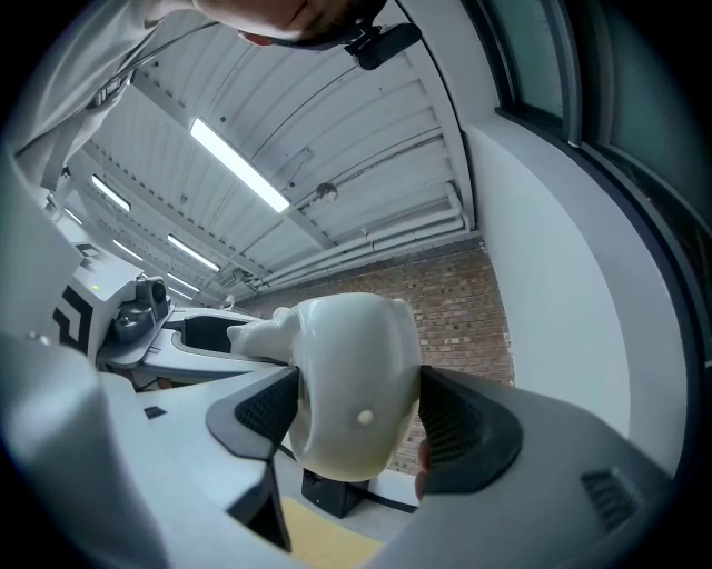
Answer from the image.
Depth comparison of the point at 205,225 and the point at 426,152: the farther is the point at 205,225.
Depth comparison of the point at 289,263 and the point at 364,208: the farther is the point at 289,263.
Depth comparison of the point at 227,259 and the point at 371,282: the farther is the point at 227,259.
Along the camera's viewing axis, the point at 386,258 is 6.6 ft out.
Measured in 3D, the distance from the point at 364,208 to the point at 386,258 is 2.1 ft.
